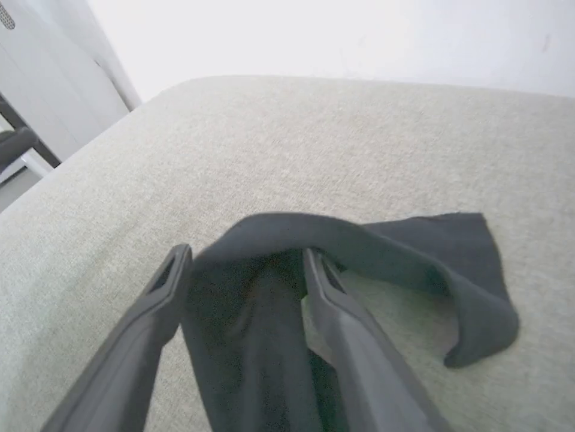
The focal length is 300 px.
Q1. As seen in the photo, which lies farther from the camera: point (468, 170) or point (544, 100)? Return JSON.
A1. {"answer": "point (544, 100)"}

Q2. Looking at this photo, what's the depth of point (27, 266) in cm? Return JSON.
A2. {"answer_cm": 21.7}

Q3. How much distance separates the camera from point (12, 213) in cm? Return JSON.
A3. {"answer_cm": 27.3}

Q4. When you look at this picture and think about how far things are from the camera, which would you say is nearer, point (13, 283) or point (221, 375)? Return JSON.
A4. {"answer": "point (221, 375)"}

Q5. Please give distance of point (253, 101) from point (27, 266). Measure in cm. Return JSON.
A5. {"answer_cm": 26.3}

